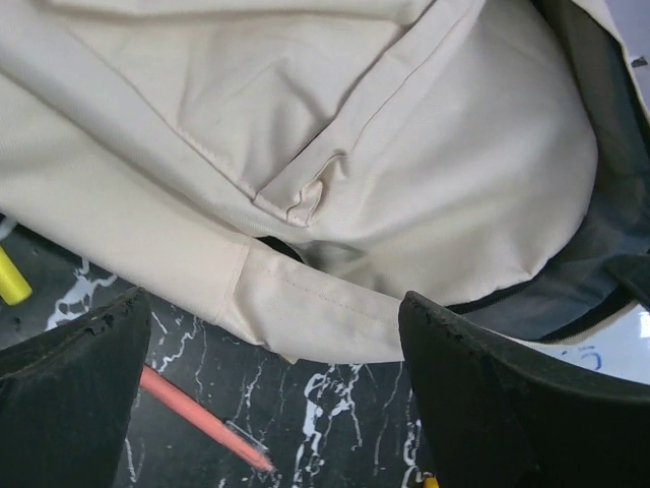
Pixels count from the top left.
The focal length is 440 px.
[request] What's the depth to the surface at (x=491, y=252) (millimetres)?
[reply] Approx. 283 millimetres
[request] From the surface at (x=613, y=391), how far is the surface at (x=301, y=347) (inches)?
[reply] Approx. 7.2 inches
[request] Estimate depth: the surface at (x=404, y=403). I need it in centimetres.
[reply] Approx. 41.0 centimetres
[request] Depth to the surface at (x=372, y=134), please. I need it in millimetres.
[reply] Approx. 225 millimetres
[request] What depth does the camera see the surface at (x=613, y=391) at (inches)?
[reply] Approx. 2.7 inches
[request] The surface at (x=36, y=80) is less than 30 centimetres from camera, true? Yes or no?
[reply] Yes
